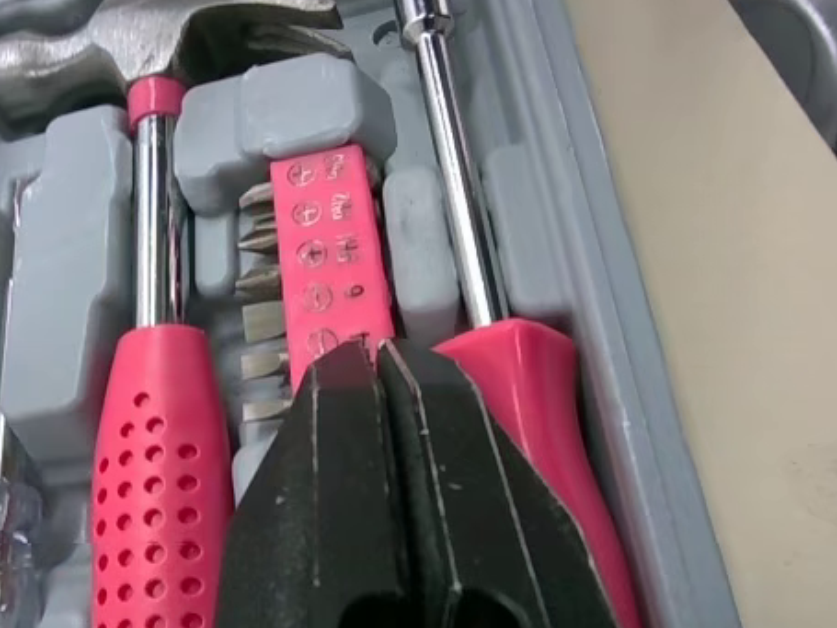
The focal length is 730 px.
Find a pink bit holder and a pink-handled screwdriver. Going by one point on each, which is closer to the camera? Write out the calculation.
Pink bit holder: pixel (332, 258), depth ≈ 11.4 cm
Pink-handled screwdriver: pixel (539, 424), depth ≈ 9.3 cm
Compare the depths: 9.3 < 11.4
Closer: pink-handled screwdriver
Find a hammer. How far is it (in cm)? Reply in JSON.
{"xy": [151, 35], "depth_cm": 14.5}
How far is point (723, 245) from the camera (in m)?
0.112
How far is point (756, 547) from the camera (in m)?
0.094
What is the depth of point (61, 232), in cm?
13.0
